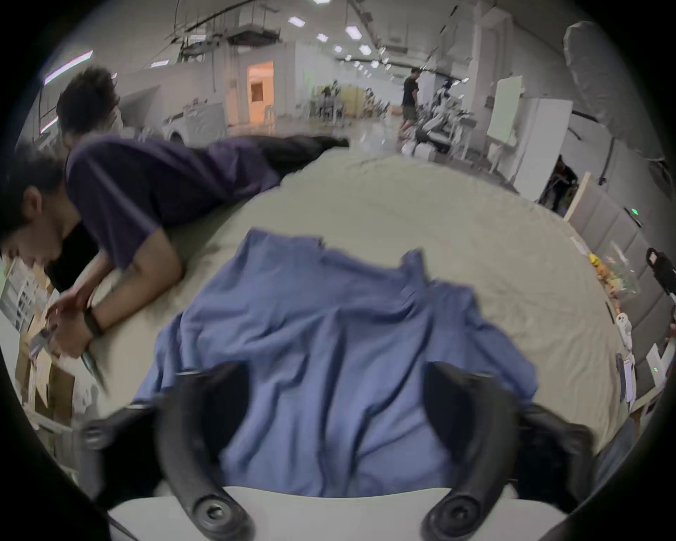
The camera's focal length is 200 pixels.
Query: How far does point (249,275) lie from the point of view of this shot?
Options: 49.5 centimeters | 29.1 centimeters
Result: 29.1 centimeters
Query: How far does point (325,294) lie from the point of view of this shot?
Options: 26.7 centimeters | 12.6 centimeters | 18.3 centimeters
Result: 26.7 centimeters
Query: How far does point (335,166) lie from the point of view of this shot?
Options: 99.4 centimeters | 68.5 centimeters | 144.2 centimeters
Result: 68.5 centimeters
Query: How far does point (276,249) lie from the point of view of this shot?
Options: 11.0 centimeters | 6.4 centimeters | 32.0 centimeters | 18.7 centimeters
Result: 32.0 centimeters
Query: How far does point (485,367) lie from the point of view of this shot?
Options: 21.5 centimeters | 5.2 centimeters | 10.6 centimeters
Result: 21.5 centimeters
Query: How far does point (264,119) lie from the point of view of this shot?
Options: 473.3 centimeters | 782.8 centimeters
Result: 473.3 centimeters
